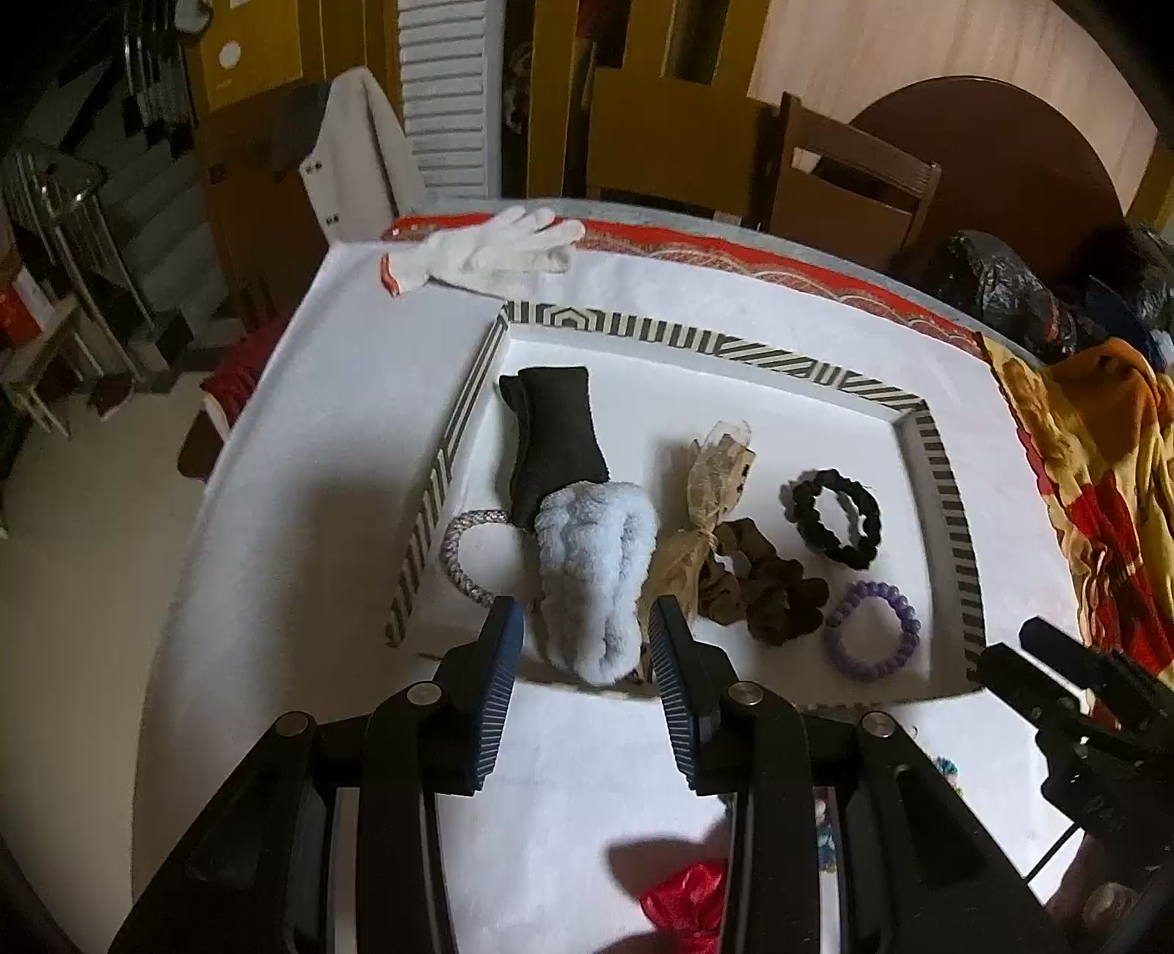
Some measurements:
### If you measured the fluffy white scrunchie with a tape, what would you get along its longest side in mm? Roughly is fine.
I make the fluffy white scrunchie about 81 millimetres.

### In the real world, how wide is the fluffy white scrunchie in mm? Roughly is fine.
Close to 42 millimetres.

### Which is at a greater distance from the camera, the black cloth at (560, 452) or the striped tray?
That's the striped tray.

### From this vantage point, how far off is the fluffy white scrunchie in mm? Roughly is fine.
About 176 millimetres.

